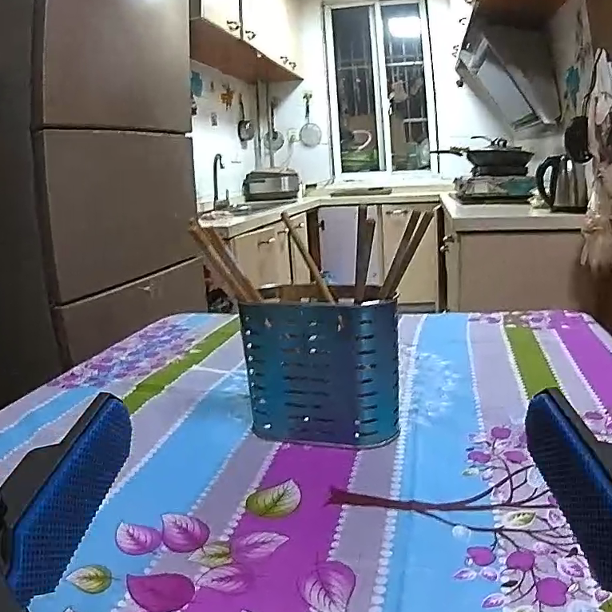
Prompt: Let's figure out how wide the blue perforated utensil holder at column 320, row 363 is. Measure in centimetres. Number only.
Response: 13.9

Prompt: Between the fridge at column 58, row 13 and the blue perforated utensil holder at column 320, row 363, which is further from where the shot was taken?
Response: fridge

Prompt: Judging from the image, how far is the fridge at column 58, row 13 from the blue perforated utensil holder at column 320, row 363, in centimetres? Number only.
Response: 87.0

